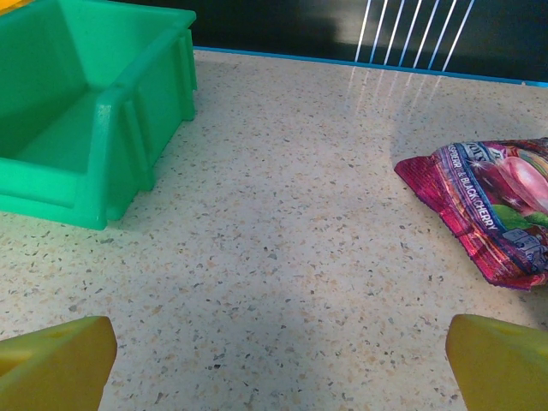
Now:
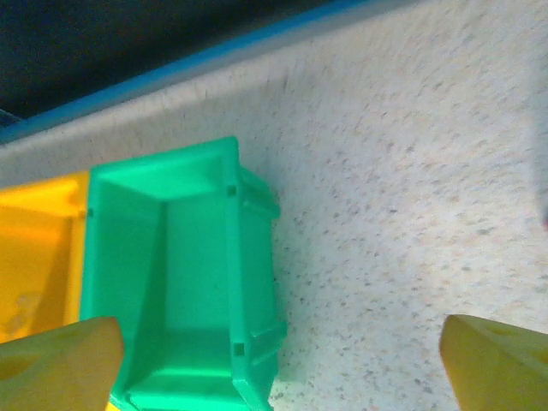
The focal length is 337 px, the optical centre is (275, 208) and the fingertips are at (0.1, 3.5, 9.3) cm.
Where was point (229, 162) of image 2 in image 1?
[183, 18]
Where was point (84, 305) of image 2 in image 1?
out of view
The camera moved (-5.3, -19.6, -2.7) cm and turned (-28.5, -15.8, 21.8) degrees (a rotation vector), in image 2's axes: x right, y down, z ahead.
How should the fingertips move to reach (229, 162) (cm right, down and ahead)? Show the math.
Same point in image 1: (183, 18)
Lens distortion: small
Corrected for the turn = (183, 18) rotated by (28.5, 15.8, -21.8) degrees = (125, -215)
Shift in y = -215 - 162 = -377 px
Pixels from centre = -215 - 208 = -423 px
Depth = (focal length * move down - pixels from centre * move ahead) / shift = (337 * (-19.6) - (-423) * (-2.7)) / (-377) = (-6605.2 - 1142.1) / (-377) = -7747.3 / (-377) = 20.5 cm
Right of the camera = (x - centre x) * depth / focal length = (229 - 275) * 20.5 / 337 = -2.8 cm
Down from the camera = (y - centre y) * depth / focal length = (162 - 208) * 20.5 / 337 = -2.8 cm
From the fingertips = (right, down, depth) - fingertips = (-2.8, -2.8, 20.5) - (0.1, 3.5, 9.3) = (-2.9, -6.3, 11.2) cm
Between the fingers? no
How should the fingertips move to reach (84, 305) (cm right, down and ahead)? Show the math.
Same point in image 1: out of view, so can't triangulate
Estimated depth ≈ 21.8 cm
Right of the camera = (x - centre x) * depth / focal length = (84 - 275) * 21.8 / 337 = -12.4 cm
Down from the camera = (y - centre y) * depth / focal length = (305 - 208) * 21.8 / 337 = 6.3 cm
From the fingertips = (right, down, depth) - fingertips = (-12.4, 6.3, 21.8) - (0.1, 3.5, 9.3) = (-12.5, 2.8, 12.5) cm
Between the fingers? no
